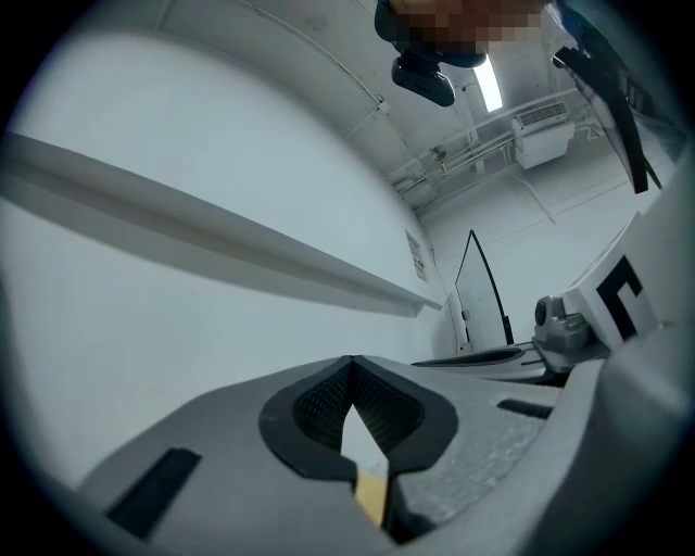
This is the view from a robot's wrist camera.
What's the distance from my viewpoint to the point at <361, 215>?
102.6 cm
I'm wondering how far the point at <206, 366> is from the point at <214, 299>.
20.8 cm
What margin of depth does the point at <341, 228> have over the point at <227, 277>?
31.5 cm
how far away is the point at <379, 243> from the camera in this shot
108.3 cm
